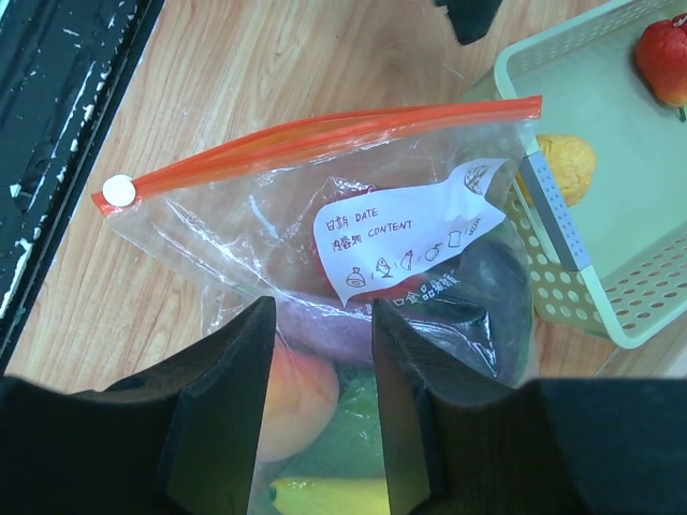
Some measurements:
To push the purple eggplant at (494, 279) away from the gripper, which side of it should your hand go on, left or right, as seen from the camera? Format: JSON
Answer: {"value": "left"}
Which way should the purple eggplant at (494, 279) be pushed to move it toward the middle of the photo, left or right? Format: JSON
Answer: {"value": "left"}
